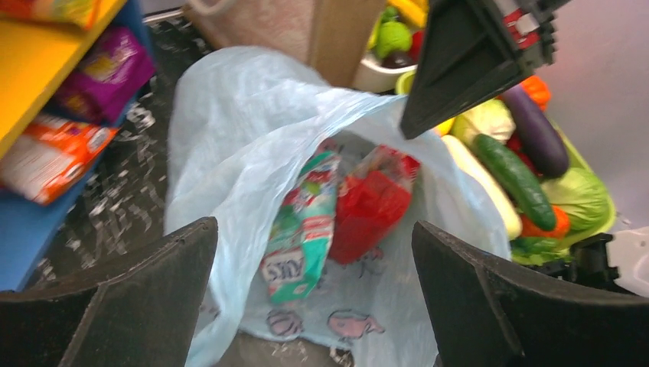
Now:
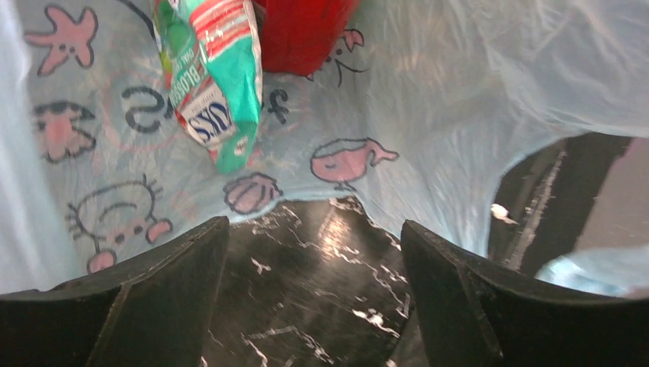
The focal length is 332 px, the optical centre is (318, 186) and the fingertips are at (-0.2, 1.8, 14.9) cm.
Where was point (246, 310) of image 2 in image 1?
out of view
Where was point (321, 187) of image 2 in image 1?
[330, 336]
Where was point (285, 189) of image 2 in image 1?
[306, 329]
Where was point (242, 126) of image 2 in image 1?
[308, 278]
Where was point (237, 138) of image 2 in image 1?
[299, 284]
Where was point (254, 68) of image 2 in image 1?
[325, 252]
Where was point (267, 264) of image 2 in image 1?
out of view
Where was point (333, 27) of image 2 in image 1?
[368, 244]
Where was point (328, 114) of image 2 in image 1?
[348, 292]
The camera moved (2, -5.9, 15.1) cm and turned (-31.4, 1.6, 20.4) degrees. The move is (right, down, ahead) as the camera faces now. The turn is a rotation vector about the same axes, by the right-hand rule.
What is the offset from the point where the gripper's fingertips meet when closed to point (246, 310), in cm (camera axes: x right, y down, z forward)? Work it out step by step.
Same point in image 1: out of view, so can't triangulate
Depth by eye ≈ 26.0 cm
Right of the camera = (x − centre x) × depth / focal length = (246 − 318) × 26.0 / 332 = -5.6 cm
Down from the camera = (y − centre y) × depth / focal length = (310 − 186) × 26.0 / 332 = 9.7 cm
Offset = (right, down, depth) − fingertips = (-5.6, 9.7, 26.0) − (-0.2, 1.8, 14.9) = (-5.4, 7.9, 11.1) cm
Between the fingers? no
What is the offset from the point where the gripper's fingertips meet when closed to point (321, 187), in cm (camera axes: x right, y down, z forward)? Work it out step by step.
Same point in image 1: (330, 336)
Lens distortion: small
With the camera's turn undone = (330, 336) rotated by (31.4, -1.6, -20.4) degrees = (336, 137)
Disparity in y = 137 − 187 = -50 px
Pixels from centre = 137 − 186 = -49 px
Depth = (focal length × move down − pixels from centre × move ahead) / disparity = (332 × (-5.9) − (-49) × 15.1) / (-50) = (-1958.8 − (-739.9)) / (-50) = -1218.9 / (-50) = 24.4 cm
Right of the camera = (x − centre x) × depth / focal length = (321 − 318) × 24.4 / 332 = 0.2 cm
Down from the camera = (y − centre y) × depth / focal length = (187 − 186) × 24.4 / 332 = 0.1 cm
Offset = (right, down, depth) − fingertips = (0.2, 0.1, 24.4) − (-0.2, 1.8, 14.9) = (0.4, -1.7, 9.5) cm
Between the fingers? no
